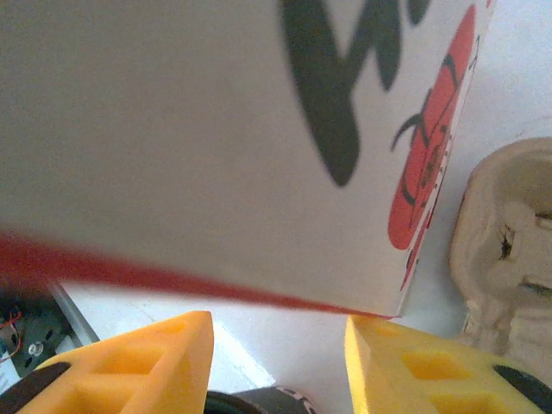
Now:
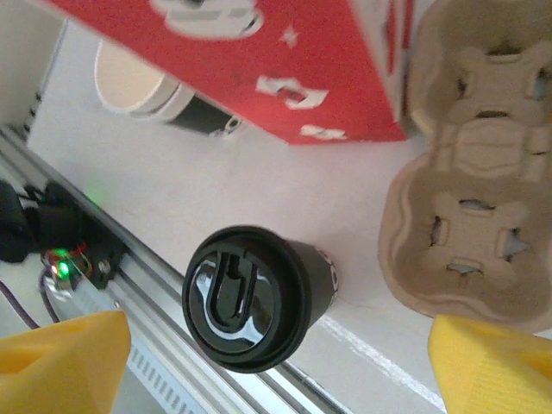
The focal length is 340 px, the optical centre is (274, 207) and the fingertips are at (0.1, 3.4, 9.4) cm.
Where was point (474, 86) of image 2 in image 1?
[521, 250]
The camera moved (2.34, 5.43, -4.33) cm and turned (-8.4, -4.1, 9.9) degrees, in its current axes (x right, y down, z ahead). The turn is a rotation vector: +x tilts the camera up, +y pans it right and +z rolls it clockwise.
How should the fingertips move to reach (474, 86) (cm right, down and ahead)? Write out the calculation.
Match in image 1: (521, 250)
Lens distortion: small
With the camera's turn undone = (521, 250) rotated by (8.4, 4.1, -9.9) degrees = (560, 153)
Disparity in x = 560 - 474 = 86 px
Pixels from centre = 560 - 274 = 286 px
Depth = (focal length · move right - pixels from centre · move ahead) / disparity = (340 · 2.34 - 286 · (-4.33)) / 86 = (795.6 - (-1238.38)) / 86 = 2033.98 / 86 = 23.7 cm
Right of the camera ≈ 14.2 cm
Down from the camera ≈ -8.5 cm
Offset = (right, down, depth) - fingertips = (14.2, -8.5, 23.7) - (0.1, 3.4, 9.4) = (14.1, -11.9, 14.3) cm
Between the fingers? no
